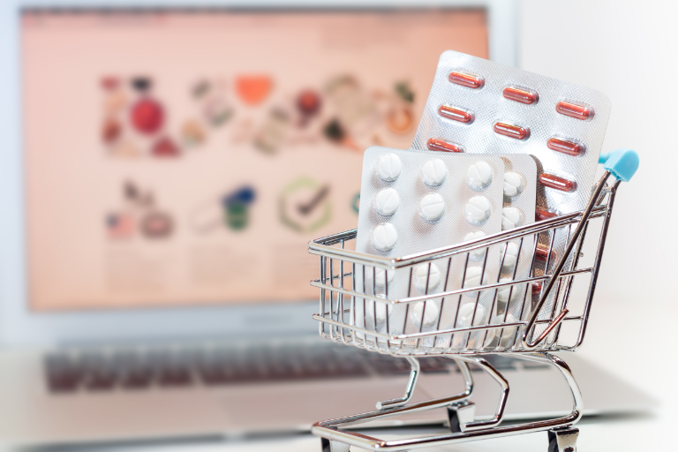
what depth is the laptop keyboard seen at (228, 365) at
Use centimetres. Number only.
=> 58.9
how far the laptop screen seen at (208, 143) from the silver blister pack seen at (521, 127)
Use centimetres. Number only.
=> 24.7
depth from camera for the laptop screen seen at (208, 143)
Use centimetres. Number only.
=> 61.9
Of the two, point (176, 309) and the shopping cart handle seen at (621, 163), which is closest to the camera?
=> shopping cart handle seen at (621, 163)
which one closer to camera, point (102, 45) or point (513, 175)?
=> point (513, 175)
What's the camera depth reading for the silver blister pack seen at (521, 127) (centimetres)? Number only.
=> 42.6
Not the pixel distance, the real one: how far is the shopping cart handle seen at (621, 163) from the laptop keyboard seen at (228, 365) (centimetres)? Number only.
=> 28.1
